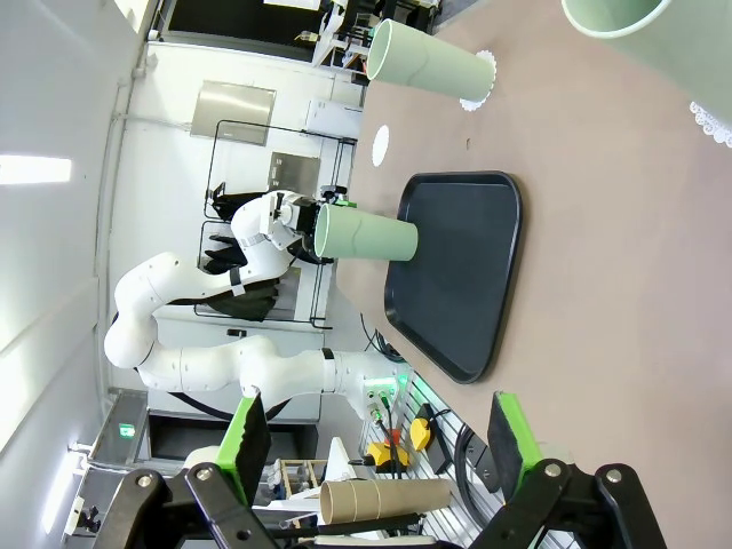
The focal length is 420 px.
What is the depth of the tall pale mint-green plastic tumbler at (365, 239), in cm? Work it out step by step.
Actual size ≈ 7.1 cm
Opposite edges: (365, 258), (367, 213)
Apparent size = √((367 − 365)² + (258 − 213)²) = 45 px
Depth = focal length × actual size ÷ apparent size = 420 × 7.1 ÷ 45 = 66.3 cm
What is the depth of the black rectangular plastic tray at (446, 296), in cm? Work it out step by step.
Actual size ≈ 26.5 cm
Opposite edges: (435, 362), (468, 172)
Apparent size = √((468 − 435)² + (362 − 172)²) = 193 px
Depth = focal length × actual size ÷ apparent size = 420 × 26.5 ÷ 193 = 57.7 cm
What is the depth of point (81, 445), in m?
3.230
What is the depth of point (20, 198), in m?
2.022
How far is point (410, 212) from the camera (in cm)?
71.8
